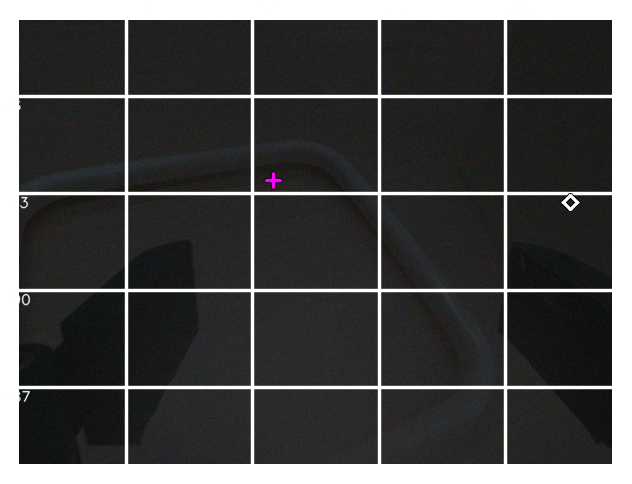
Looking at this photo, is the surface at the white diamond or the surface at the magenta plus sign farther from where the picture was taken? surface at the magenta plus sign
